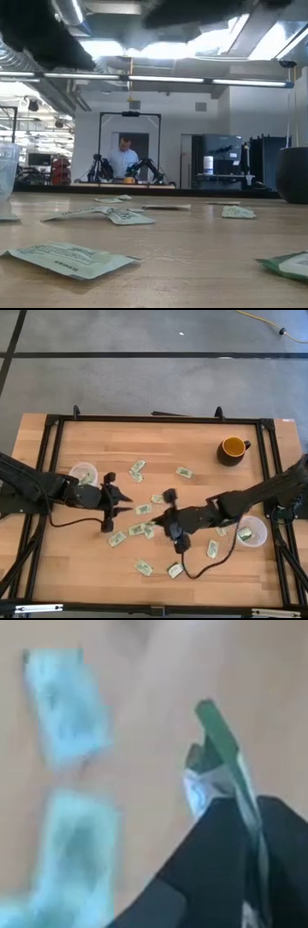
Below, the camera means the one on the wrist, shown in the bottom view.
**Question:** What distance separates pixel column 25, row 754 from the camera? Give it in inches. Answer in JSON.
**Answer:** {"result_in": 11.8}

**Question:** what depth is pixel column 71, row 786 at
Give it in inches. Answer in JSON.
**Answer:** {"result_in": 11.9}

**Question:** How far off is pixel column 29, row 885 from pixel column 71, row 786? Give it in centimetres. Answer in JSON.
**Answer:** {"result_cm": 5.2}

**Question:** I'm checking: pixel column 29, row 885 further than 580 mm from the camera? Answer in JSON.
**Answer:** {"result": false}

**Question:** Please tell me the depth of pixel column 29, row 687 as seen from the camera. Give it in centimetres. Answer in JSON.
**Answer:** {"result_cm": 31.3}

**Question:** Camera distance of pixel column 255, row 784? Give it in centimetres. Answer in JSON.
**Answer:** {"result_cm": 35.0}

